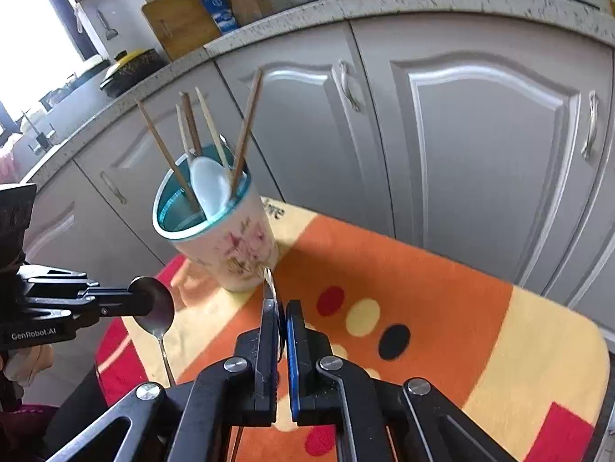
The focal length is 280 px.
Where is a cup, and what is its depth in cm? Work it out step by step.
Location: (232, 243)
Opposite edges: (170, 242), (264, 211)
Size in pixels = √((264 − 170)² + (242 − 211)²) = 99 px
Physical size ≈ 10.5 cm
Depth = focal length × physical size ÷ size in pixels = 280 × 10.5 ÷ 99 = 29.7 cm
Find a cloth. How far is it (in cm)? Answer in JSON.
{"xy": [457, 338], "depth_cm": 19.9}
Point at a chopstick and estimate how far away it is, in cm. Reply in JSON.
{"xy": [164, 151], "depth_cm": 31.0}
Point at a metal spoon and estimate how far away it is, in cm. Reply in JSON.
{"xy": [159, 317], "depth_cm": 20.9}
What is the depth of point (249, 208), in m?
0.278
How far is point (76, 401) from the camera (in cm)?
30.6
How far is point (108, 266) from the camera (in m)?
0.675
